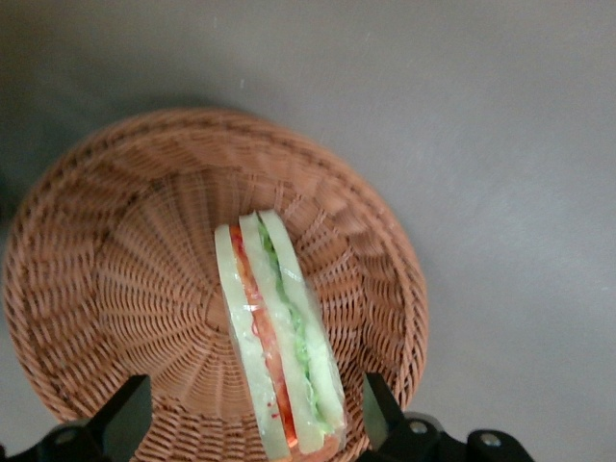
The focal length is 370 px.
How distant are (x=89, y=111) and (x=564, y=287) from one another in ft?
1.27

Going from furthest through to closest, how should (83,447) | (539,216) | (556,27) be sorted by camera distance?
(539,216), (556,27), (83,447)

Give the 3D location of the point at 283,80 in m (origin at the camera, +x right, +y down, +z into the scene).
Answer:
(-0.019, -0.109, 0.262)

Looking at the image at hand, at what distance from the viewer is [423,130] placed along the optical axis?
26.6 centimetres

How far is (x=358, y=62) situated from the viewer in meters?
0.26

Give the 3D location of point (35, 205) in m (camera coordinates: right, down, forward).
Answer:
(-0.176, -0.019, 0.237)

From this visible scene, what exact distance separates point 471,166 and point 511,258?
79 mm

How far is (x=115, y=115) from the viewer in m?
0.27

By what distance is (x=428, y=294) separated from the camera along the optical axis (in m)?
0.30

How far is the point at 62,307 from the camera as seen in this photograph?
0.28m

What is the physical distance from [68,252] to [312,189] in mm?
184

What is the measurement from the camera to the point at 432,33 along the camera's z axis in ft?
0.82

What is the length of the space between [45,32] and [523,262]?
38.7cm

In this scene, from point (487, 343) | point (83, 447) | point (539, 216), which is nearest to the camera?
point (83, 447)

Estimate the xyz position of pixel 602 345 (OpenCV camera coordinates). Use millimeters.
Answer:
(237, 89, 302)

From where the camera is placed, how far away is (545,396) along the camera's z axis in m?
0.32

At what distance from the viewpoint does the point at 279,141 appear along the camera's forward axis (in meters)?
0.22

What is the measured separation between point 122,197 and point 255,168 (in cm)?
10.1

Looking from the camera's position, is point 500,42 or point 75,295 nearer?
point 500,42

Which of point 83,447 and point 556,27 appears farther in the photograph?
point 556,27

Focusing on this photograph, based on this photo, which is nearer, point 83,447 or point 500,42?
point 83,447

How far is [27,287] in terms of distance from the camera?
26.0 cm

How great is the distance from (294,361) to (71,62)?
0.26 m
